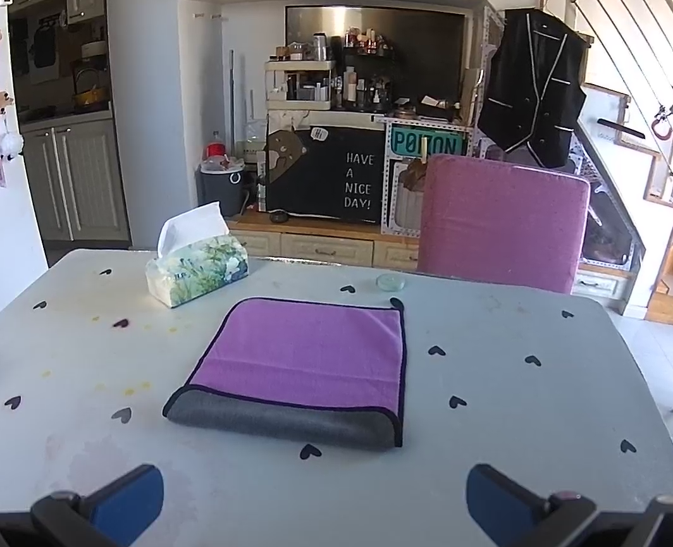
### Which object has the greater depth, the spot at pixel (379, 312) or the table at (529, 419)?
The spot at pixel (379, 312).

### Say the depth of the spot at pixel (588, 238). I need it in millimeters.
2227 mm.

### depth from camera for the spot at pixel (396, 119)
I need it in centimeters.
216.6 cm.

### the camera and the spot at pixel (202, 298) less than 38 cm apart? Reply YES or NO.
NO.

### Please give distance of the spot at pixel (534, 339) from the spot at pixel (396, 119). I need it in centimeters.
164.6 cm.

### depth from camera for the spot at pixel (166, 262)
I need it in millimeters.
789 mm.

